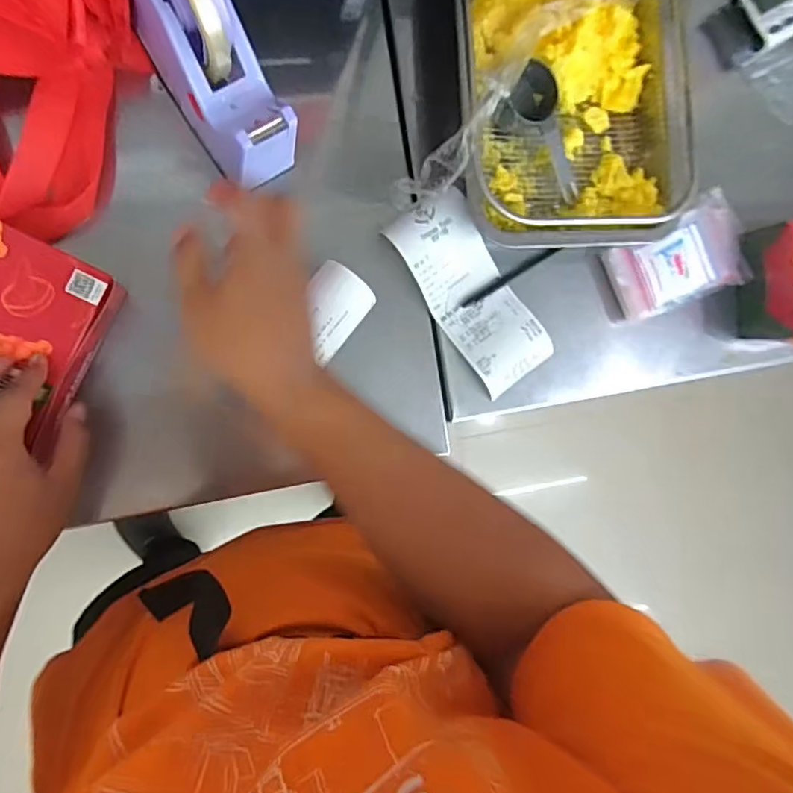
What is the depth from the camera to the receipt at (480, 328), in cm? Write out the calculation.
Opposite edges: (411, 210), (518, 382)
True size parallel to the image plane: about 18.7 cm
Apparent size = sqrt((518 - 411)^2 + (382 - 210)^2) = 203 px
Focal length: about 580 px
Depth = focal length * true size / apparent size = 580 * 18.7 / 203 = 53.4 cm
